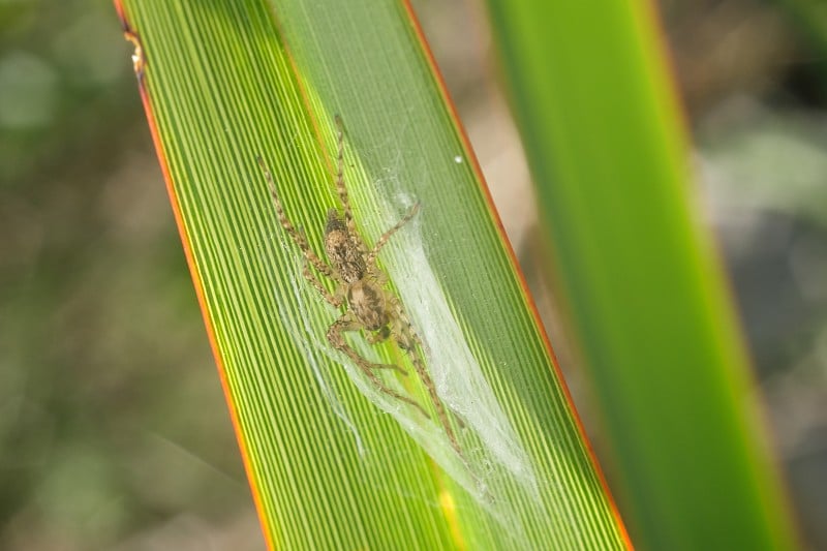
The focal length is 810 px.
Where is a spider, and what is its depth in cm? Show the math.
Position in the image: (362, 288)
Edge pixels: (259, 158), (458, 453)
Size in pixels = sqrt((458 - 259)^2 + (453 - 158)^2) = 356 px
True size ≈ 3.4 cm
Depth = focal length * true size / size in pixels = 810 * 3.4 / 356 = 7.7 cm
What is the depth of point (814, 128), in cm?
10.9
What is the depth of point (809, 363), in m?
0.106
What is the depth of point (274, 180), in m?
0.064
